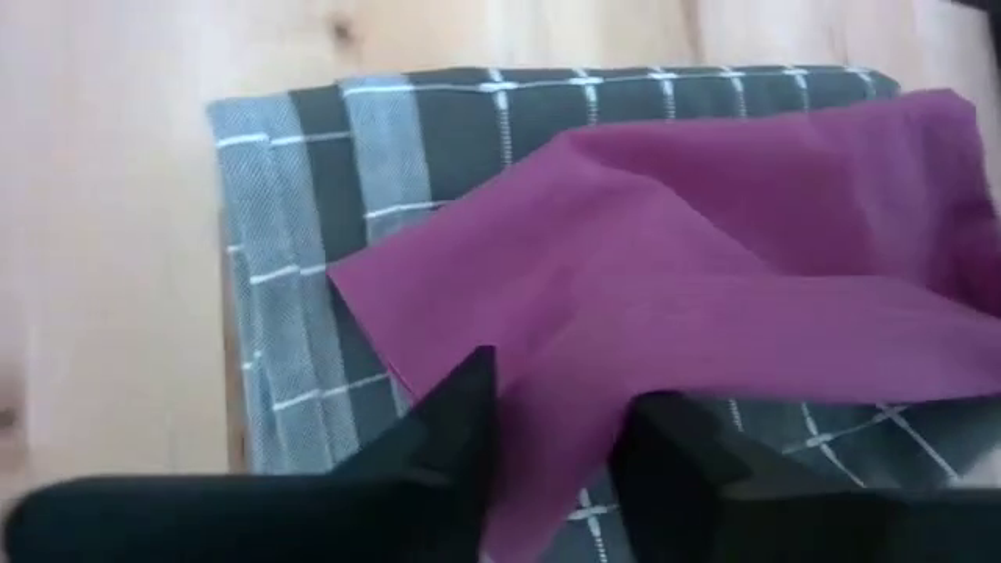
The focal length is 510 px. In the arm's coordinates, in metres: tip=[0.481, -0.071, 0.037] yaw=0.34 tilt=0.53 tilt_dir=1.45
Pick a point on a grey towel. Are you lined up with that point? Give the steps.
Grey towel: at (299, 205)
Going straight down, the gripper lands at: (552, 368)
Gap right in the image: about -0.057 m
Gap up in the image: about 0.042 m
Image right, in the arm's axes = (cos(yaw), sin(yaw)) = (cos(0.34), sin(0.34)) = (0.943, 0.333)
Image up, in the arm's axes = (-sin(yaw), cos(yaw)) = (-0.333, 0.943)
Move = gap right * image right + gap up * image up = -0.057 * (0.943, 0.333) + 0.042 * (-0.333, 0.943) = (-0.068, 0.021) m
New position = tip + move = (0.481, -0.071) + (-0.068, 0.021) = (0.413, -0.050) m
Distance to move = sqrt((-0.068)^2 + 0.021^2) = 0.071 m
Lined up (within 0.02 m)? 0.071 >= 0.02, so no
